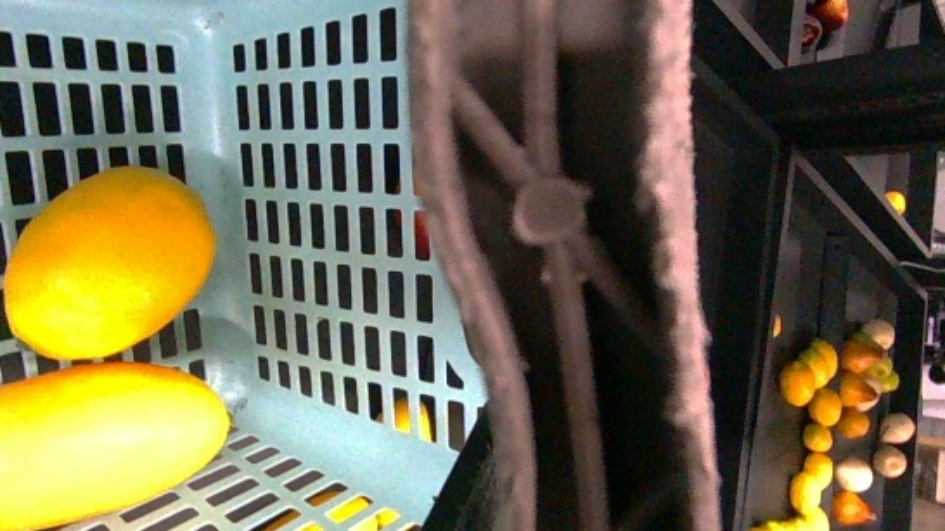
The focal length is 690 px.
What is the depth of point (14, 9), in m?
0.263
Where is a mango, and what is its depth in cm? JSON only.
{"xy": [63, 447], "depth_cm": 24.9}
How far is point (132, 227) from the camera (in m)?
0.258
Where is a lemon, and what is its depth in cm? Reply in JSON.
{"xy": [106, 260], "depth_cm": 25.2}
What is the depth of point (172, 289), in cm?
27.5
